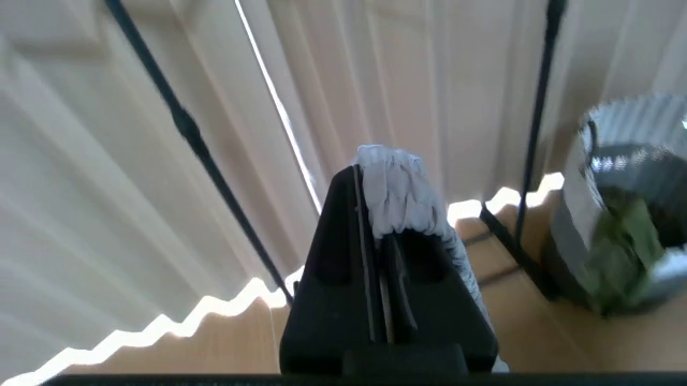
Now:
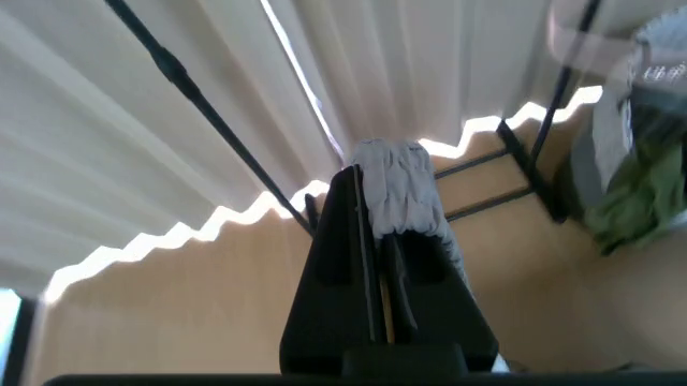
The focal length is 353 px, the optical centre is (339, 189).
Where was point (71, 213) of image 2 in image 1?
[42, 300]
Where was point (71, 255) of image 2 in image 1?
[25, 357]
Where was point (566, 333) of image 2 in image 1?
out of view
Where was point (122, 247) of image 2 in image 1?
[91, 347]
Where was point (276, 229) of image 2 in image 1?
[262, 321]
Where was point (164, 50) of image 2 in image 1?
[182, 108]
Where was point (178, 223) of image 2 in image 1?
[160, 315]
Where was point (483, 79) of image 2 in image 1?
[460, 164]
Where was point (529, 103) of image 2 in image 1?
[504, 188]
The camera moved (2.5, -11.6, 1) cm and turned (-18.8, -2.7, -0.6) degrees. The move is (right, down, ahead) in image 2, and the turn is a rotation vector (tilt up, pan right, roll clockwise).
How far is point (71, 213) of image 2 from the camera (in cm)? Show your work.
Match in image 1: (42, 300)
Lens distortion: small
With the camera's turn undone = (42, 300) rotated by (18.8, 2.7, 0.6) degrees = (81, 176)
Parallax in y = 176 − 213 = -37 px
Pixels from centre = 176 − 189 = -13 px
Depth = (focal length × move down − pixels from centre × move ahead) / parallax = (353 × (-11.6) − (-13) × 1) / (-37) = (-4094.8 − (-13)) / (-37) = -4081.8 / (-37) = 110.3 cm
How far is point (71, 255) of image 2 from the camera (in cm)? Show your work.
Match in image 1: (25, 357)
Lens distortion: small
With the camera's turn undone = (25, 357) rotated by (18.8, 2.7, 0.6) degrees = (78, 224)
Parallax in y = 224 − 255 = -31 px
Pixels from centre = 224 − 189 = 35 px
Depth = (focal length × move down − pixels from centre × move ahead) / parallax = (353 × (-11.6) − 35 × 1) / (-31) = (-4094.8 − 35) / (-31) = -4129.8 / (-31) = 133.2 cm
